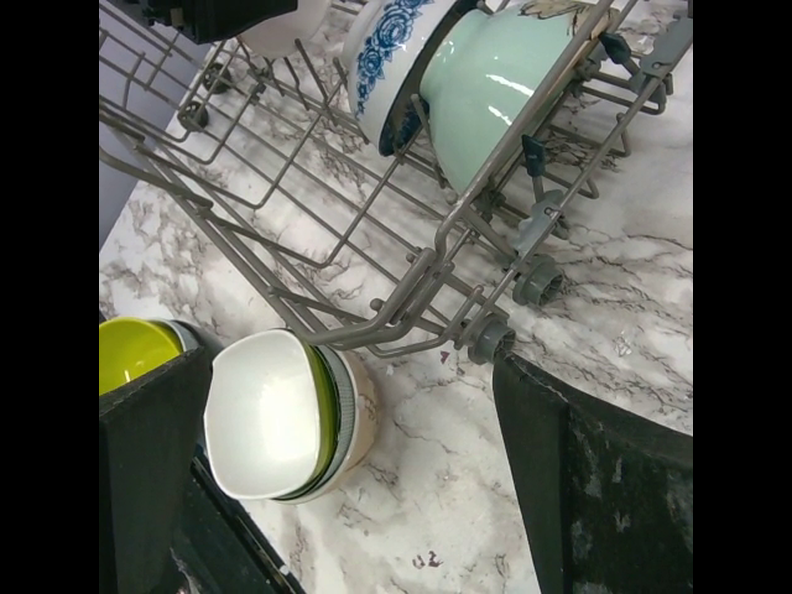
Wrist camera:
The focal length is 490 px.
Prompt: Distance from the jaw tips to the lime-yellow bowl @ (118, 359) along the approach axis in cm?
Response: 15.3 cm

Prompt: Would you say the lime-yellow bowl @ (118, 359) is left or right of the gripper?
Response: Left

